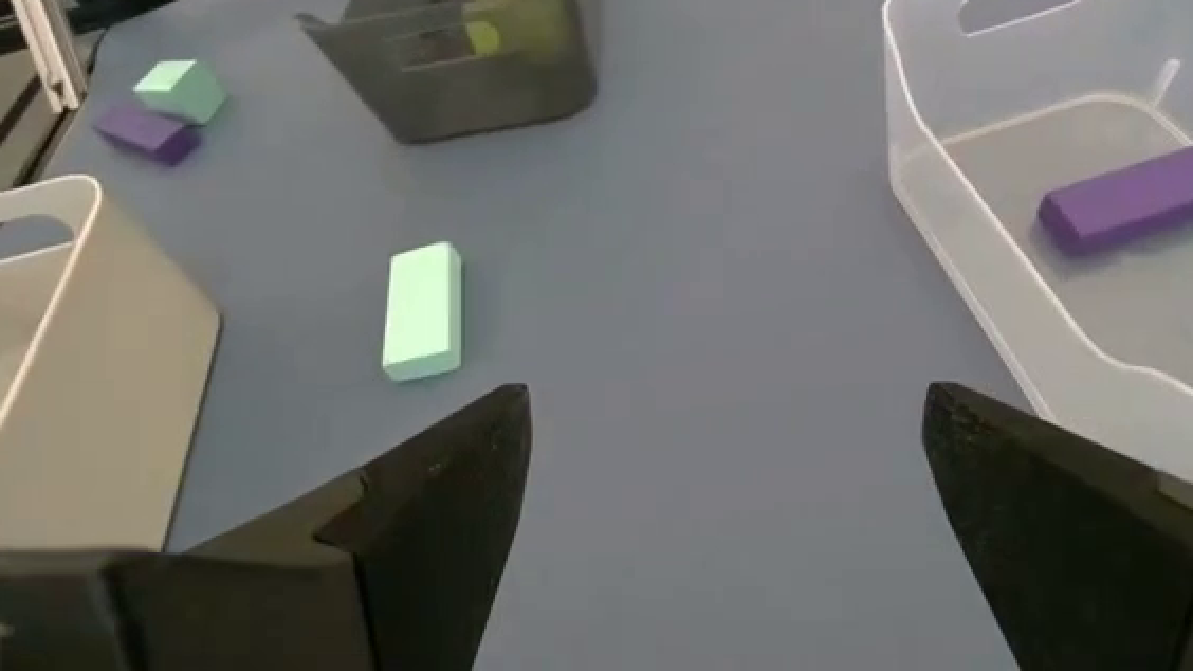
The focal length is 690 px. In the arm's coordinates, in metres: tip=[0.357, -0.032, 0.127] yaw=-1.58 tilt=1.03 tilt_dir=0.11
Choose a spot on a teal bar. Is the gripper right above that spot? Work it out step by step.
Teal bar: pixel (421, 307)
Going straight down, the gripper lands at: (778, 611)
Error right in the image ≈ -0.135 m
Error up in the image ≈ 0.120 m
Image right, in the arm's axes = (cos(yaw), sin(yaw)) = (cos(-1.58), sin(-1.58)) = (-0.009, -1.000)
Image up, in the arm's axes = (-sin(yaw), cos(yaw)) = (1.000, -0.009)
Move = error right * image right + error up * image up = -0.135 * (-0.009, -1.000) + 0.120 * (1.000, -0.009) = (0.121, 0.134) m
Goal = tip + move = (0.357, -0.032) + (0.121, 0.134) = (0.478, 0.102) m
Distance to move = sqrt(0.121^2 + 0.134^2) = 0.181 m
Lined up (within 0.02 m)? 0.181 >= 0.02, so no
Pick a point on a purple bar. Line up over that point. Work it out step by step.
Purple bar: pixel (1153, 193)
Going straight down, the gripper lands at: (778, 611)
Error right in the image ≈ 0.154 m
Error up in the image ≈ 0.131 m
Image right, in the arm's axes = (cos(yaw), sin(yaw)) = (cos(-1.58), sin(-1.58)) = (-0.009, -1.000)
Image up, in the arm's axes = (-sin(yaw), cos(yaw)) = (1.000, -0.009)
Move = error right * image right + error up * image up = 0.154 * (-0.009, -1.000) + 0.131 * (1.000, -0.009) = (0.130, -0.155) m
Goal = tip + move = (0.357, -0.032) + (0.130, -0.155) = (0.487, -0.187) m
Distance to move = sqrt(0.130^2 + (-0.155)^2) = 0.202 m
Lined up before the move (within 0.02 m)? 0.202 >= 0.02, so no
